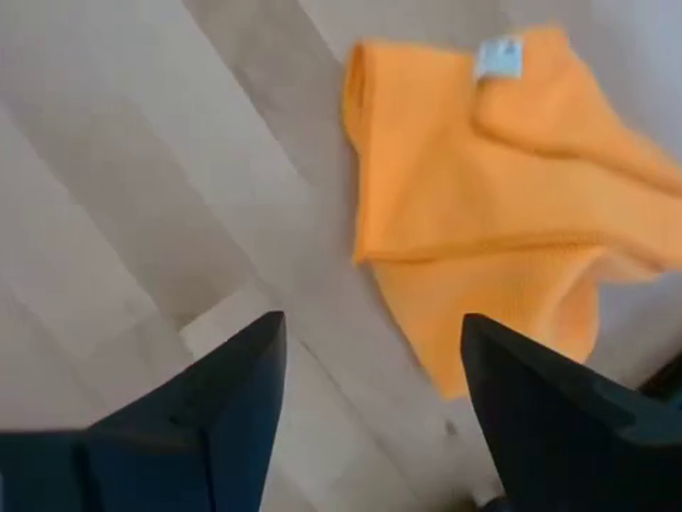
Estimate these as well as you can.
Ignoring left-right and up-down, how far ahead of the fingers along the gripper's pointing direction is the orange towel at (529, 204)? 8.9 centimetres ahead.
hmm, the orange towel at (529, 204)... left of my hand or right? The orange towel at (529, 204)? right.
